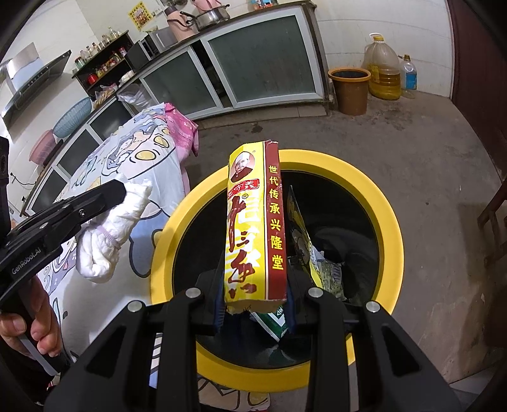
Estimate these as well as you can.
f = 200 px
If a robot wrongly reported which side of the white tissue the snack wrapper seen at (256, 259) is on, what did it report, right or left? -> left
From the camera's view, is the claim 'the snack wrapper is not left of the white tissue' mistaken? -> no
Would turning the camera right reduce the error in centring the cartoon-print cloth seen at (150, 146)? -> no
